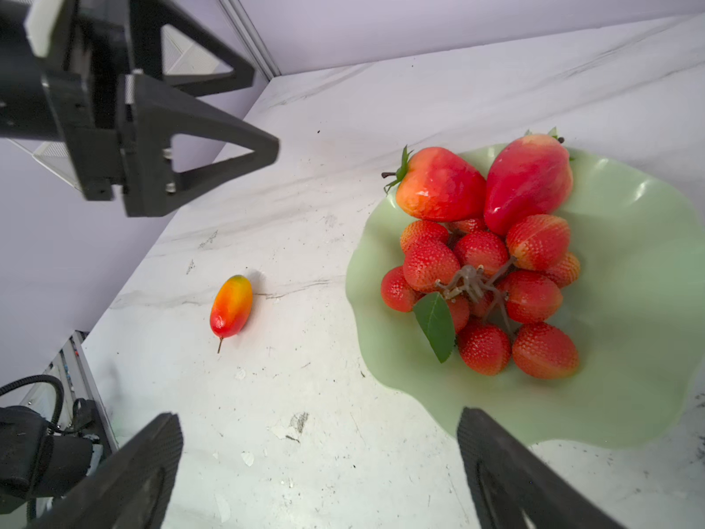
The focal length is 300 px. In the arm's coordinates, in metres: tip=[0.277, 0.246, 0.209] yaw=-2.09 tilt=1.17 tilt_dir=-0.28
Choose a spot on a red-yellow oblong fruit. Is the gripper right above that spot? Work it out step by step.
Red-yellow oblong fruit: at (234, 298)
Spot straight below the gripper: (434, 462)
Offset right in the image ≈ -0.196 m
Offset up in the image ≈ 0.169 m
Image right, in the arm's axes = (cos(yaw), sin(yaw)) = (cos(-2.09), sin(-2.09)) = (-0.496, -0.868)
Image up, in the arm's axes = (-sin(yaw), cos(yaw)) = (0.868, -0.496)
Move = offset right * image right + offset up * image up = -0.196 * (-0.496, -0.868) + 0.169 * (0.868, -0.496) = (0.244, 0.086) m
Goal = tip + move = (0.277, 0.246) + (0.244, 0.086) = (0.521, 0.332) m
Distance to move = sqrt(0.244^2 + 0.086^2) = 0.259 m
Lined up (within 0.02 m)? 0.259 >= 0.02, so no
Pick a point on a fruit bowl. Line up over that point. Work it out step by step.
Fruit bowl: at (651, 309)
Spot straight below the gripper: (434, 462)
Offset right in the image ≈ 0.154 m
Offset up in the image ≈ 0.065 m
Image right, in the arm's axes = (cos(yaw), sin(yaw)) = (cos(-2.09), sin(-2.09)) = (-0.496, -0.868)
Image up, in the arm's axes = (-sin(yaw), cos(yaw)) = (0.868, -0.496)
Move = offset right * image right + offset up * image up = 0.154 * (-0.496, -0.868) + 0.065 * (0.868, -0.496) = (-0.020, -0.166) m
Goal = tip + move = (0.277, 0.246) + (-0.020, -0.166) = (0.257, 0.080) m
Distance to move = sqrt((-0.020)^2 + (-0.166)^2) = 0.167 m
Already lined up (within 0.02 m)? 0.167 >= 0.02, so no
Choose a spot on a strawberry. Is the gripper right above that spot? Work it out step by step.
Strawberry: at (546, 355)
Spot straight below the gripper: (434, 462)
Offset right in the image ≈ 0.092 m
Offset up in the image ≈ 0.050 m
Image right, in the arm's axes = (cos(yaw), sin(yaw)) = (cos(-2.09), sin(-2.09)) = (-0.496, -0.868)
Image up, in the arm's axes = (-sin(yaw), cos(yaw)) = (0.868, -0.496)
Move = offset right * image right + offset up * image up = 0.092 * (-0.496, -0.868) + 0.050 * (0.868, -0.496) = (-0.002, -0.105) m
Goal = tip + move = (0.277, 0.246) + (-0.002, -0.105) = (0.275, 0.141) m
Distance to move = sqrt((-0.002)^2 + (-0.105)^2) = 0.105 m
Lined up (within 0.02 m)? 0.105 >= 0.02, so no
